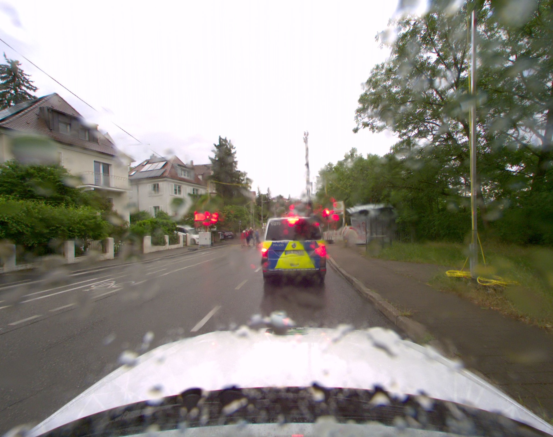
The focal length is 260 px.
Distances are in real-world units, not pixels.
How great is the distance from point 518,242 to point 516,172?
600 centimetres

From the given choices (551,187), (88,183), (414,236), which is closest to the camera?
(551,187)

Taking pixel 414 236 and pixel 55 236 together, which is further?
pixel 414 236

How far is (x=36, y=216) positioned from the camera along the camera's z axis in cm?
1057

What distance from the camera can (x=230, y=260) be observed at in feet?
44.1

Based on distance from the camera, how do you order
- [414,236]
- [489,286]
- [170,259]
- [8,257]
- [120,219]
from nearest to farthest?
[489,286] → [8,257] → [170,259] → [414,236] → [120,219]

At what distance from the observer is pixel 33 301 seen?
575cm

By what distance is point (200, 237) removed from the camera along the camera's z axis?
75.7ft

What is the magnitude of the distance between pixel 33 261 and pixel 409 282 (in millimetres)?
13650

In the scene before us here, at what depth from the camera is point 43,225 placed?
429 inches

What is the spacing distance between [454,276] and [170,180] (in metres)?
35.6

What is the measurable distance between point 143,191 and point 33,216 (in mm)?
27445

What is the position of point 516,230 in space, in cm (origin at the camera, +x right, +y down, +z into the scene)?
(1022, 52, 1070)

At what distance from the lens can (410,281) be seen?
6450mm

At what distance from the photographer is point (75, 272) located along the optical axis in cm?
967

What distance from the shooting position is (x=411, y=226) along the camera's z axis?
1919 centimetres

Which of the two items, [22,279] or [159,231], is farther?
[159,231]

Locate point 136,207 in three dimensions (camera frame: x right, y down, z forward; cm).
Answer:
(-1955, -147, 3677)

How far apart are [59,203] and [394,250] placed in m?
18.0

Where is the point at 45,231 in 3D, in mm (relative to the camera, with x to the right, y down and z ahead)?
(-9339, 542, 10691)

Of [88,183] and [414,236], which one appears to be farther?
[88,183]

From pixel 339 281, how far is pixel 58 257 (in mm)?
12041

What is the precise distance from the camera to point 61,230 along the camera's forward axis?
11779mm
